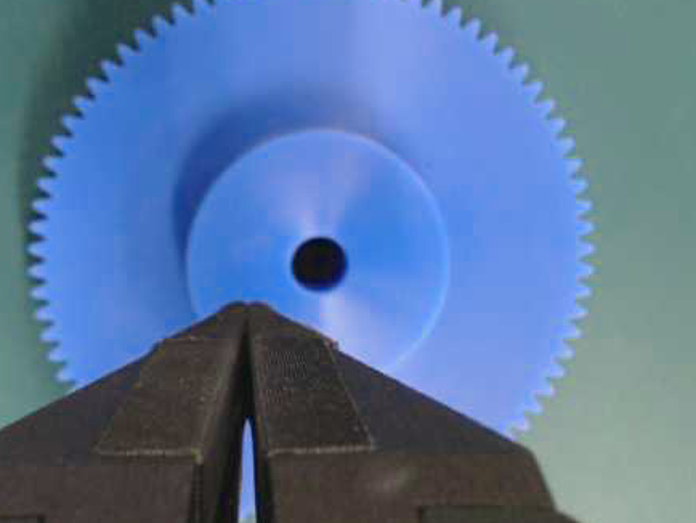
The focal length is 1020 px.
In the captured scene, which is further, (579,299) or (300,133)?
(579,299)

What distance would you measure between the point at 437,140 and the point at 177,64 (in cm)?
6.2

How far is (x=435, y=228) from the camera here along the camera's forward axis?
232 mm

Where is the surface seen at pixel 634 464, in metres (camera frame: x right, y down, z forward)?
(0.073, 0.052, 0.266)

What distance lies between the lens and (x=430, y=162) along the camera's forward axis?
240mm

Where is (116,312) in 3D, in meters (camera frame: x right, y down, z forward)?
(-0.054, 0.012, 0.234)

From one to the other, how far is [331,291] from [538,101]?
0.072m

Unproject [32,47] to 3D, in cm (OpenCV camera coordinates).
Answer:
(-7.5, -5.1, 23.9)

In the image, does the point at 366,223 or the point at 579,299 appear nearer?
the point at 366,223

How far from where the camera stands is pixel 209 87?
0.233 meters

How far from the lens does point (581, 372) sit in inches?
10.30

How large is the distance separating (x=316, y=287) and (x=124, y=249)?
45 mm

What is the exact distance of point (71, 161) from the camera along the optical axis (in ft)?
0.755

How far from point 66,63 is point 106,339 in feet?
0.219

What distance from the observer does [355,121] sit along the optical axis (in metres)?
0.238

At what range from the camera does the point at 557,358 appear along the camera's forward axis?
0.854 ft

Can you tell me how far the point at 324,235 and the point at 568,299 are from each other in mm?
62

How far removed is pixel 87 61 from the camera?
0.241 m

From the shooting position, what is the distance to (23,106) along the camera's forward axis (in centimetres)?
24.0

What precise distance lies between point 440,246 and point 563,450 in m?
0.069
